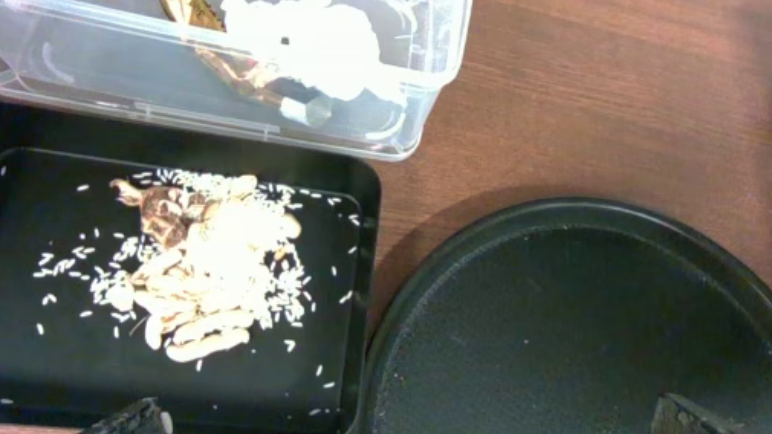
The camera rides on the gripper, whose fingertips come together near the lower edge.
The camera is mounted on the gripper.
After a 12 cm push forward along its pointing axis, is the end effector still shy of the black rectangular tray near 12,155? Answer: yes
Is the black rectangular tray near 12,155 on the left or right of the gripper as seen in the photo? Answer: It's left for the black rectangular tray near 12,155.
